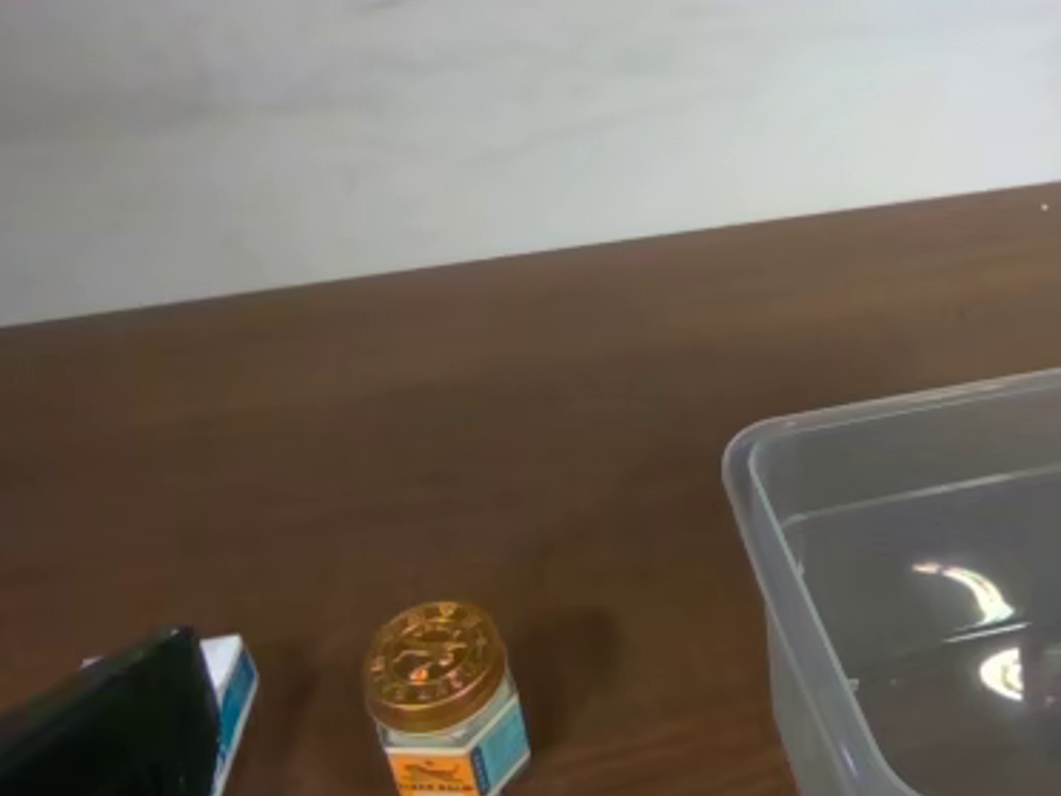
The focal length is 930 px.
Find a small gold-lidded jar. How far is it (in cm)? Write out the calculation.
Location: (443, 697)
Endpoints: (378, 726), (513, 692)
Span in pixels = √((513 − 378)² + (726 − 692)²) = 139 px
True span ≈ 3.7 cm
Depth = focal length × true span ÷ span in pixels = 930 × 3.7 ÷ 139 = 24.8 cm
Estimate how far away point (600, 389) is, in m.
0.469
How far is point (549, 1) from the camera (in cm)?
55.5
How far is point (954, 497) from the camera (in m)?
0.279
